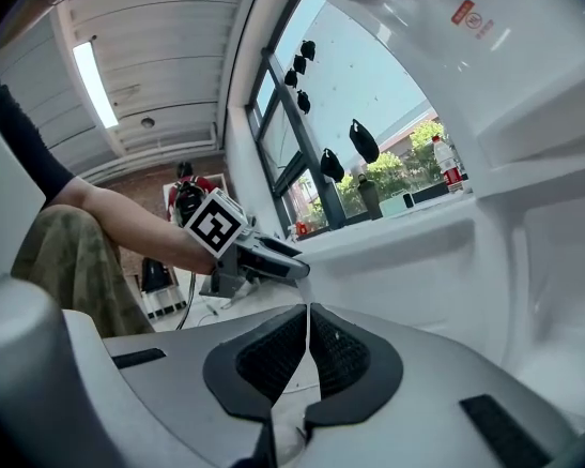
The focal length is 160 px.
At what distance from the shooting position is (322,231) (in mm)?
1365

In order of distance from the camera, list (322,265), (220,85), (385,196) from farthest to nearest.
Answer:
(220,85), (385,196), (322,265)

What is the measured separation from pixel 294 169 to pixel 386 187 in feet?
2.908

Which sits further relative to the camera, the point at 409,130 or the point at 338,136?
the point at 338,136

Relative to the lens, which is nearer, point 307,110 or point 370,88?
point 370,88

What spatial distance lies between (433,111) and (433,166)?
0.805 ft

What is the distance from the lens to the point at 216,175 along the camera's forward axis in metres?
2.633

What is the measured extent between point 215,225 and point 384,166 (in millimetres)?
868

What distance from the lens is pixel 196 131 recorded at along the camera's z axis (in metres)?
2.453

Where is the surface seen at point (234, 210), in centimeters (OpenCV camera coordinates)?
(-8.0, -3.2, 21.7)

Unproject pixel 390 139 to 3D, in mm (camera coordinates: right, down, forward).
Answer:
(492, -476, 657)

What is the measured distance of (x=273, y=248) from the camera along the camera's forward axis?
319mm

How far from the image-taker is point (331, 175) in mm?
1059

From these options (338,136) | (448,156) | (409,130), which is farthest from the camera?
(338,136)

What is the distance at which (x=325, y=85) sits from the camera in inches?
33.70

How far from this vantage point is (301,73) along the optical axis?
38.90 inches

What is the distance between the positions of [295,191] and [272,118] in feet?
2.885

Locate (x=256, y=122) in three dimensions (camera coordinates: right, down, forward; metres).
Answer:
(-0.541, -1.555, 1.990)

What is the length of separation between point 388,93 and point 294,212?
140.0 centimetres

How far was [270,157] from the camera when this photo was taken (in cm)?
186.0

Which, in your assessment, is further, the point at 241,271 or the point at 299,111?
the point at 299,111

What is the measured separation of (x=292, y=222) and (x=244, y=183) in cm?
82.3

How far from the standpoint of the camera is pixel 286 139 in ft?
4.708
